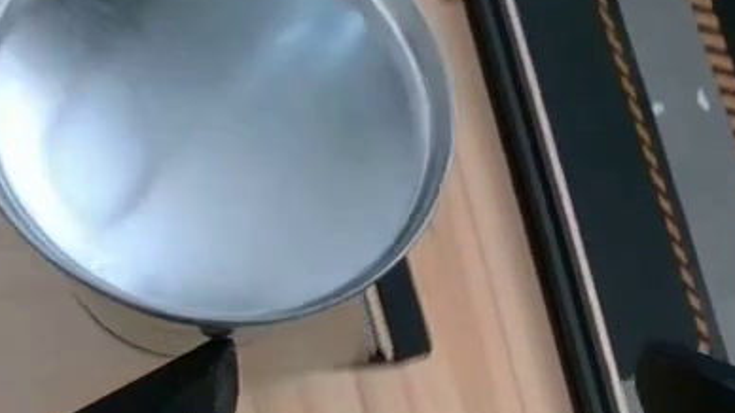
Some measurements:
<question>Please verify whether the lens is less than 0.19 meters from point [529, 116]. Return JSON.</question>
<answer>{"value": false}</answer>
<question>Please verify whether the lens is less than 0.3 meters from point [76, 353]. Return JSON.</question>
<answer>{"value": true}</answer>
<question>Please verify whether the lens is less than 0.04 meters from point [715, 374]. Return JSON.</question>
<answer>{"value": false}</answer>
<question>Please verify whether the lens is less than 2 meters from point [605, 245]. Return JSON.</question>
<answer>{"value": true}</answer>
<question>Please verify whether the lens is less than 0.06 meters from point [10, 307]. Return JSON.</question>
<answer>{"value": false}</answer>
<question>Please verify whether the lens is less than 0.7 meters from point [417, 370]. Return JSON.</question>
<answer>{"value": true}</answer>
